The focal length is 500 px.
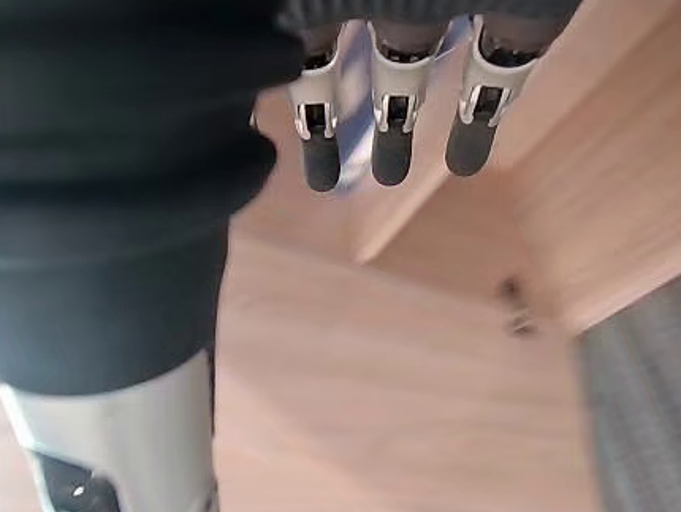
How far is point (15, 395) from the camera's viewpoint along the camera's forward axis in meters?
0.066

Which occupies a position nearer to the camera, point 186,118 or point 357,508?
point 186,118

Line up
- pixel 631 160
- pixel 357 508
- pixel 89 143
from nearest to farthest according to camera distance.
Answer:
pixel 89 143 → pixel 357 508 → pixel 631 160

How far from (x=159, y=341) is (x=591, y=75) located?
0.673 meters

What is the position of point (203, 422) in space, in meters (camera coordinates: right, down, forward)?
(-0.023, 0.028, 0.079)

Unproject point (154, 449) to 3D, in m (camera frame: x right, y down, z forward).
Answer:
(-0.029, 0.030, 0.073)

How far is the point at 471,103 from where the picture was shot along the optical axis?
0.156 meters

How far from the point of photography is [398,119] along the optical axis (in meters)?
0.178

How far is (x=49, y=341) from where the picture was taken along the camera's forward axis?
2.39 inches

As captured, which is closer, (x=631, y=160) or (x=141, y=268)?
(x=141, y=268)

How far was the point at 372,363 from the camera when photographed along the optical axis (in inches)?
19.23

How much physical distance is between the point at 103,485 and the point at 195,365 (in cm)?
2.5

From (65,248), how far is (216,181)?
1.9 centimetres

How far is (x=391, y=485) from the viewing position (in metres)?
0.440

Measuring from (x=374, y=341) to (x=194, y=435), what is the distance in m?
0.430

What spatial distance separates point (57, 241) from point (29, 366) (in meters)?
0.022

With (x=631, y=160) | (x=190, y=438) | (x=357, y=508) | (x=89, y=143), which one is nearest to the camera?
(x=89, y=143)

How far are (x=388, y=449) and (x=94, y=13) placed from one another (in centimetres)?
46.1

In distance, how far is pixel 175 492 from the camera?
0.257ft

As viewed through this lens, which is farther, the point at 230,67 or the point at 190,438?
the point at 190,438

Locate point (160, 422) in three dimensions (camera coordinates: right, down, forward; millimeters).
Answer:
(-27, 25, 72)

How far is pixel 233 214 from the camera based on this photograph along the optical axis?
6.6 centimetres

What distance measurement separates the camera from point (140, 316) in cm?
6.3
